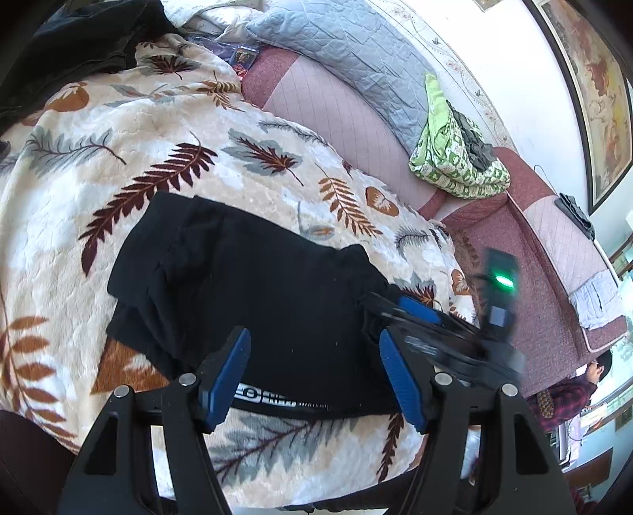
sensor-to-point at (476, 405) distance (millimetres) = 60
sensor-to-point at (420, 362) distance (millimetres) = 83
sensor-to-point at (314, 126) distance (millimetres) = 573
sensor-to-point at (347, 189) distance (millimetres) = 484
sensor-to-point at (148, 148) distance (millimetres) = 210
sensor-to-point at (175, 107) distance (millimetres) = 253
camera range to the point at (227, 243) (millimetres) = 191
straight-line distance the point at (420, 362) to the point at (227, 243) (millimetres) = 167
